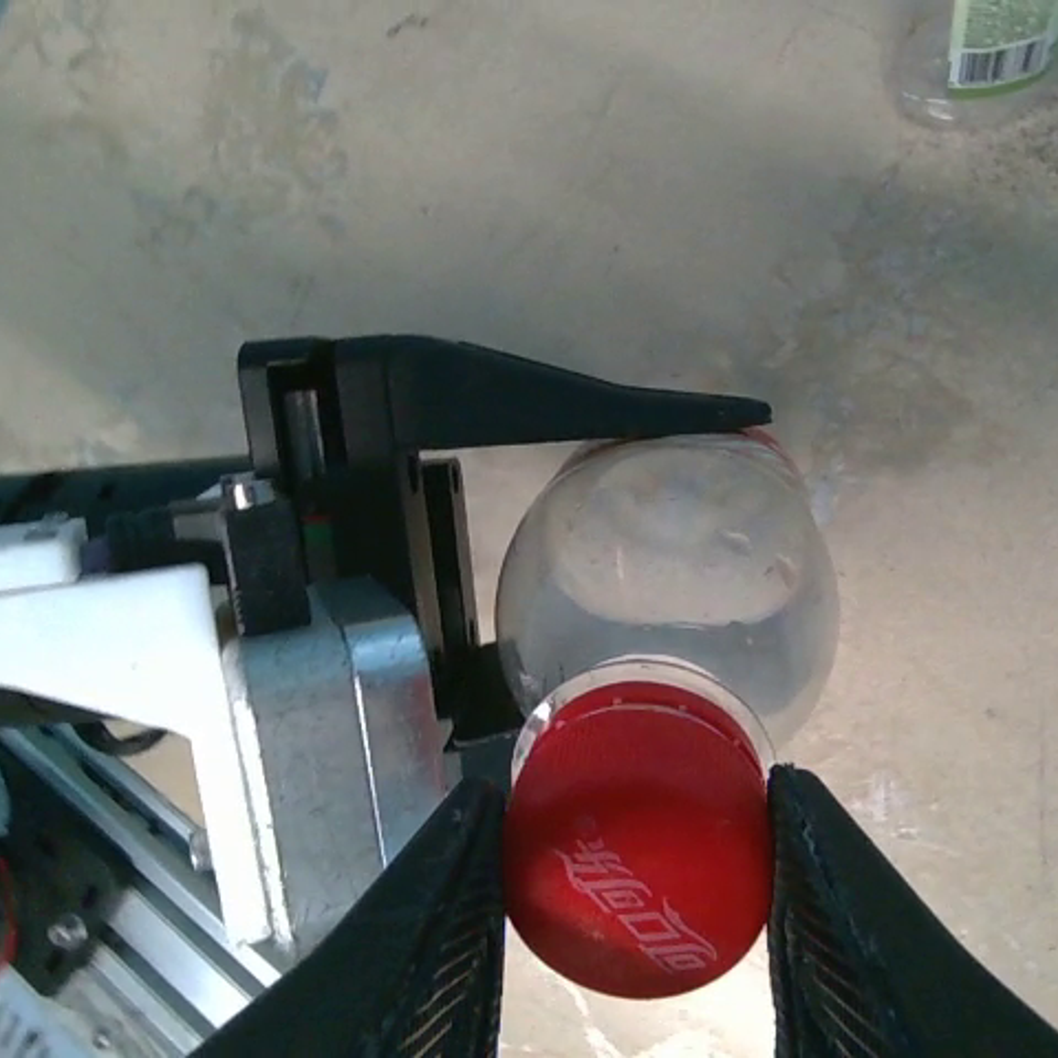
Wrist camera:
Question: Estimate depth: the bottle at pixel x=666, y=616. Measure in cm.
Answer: The depth is 15.8 cm.

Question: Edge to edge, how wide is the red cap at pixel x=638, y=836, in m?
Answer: Probably around 0.027 m.

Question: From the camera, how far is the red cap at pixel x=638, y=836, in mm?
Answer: That's 85 mm.

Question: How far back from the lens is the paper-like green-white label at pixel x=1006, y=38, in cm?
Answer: I'd estimate 26.8 cm.

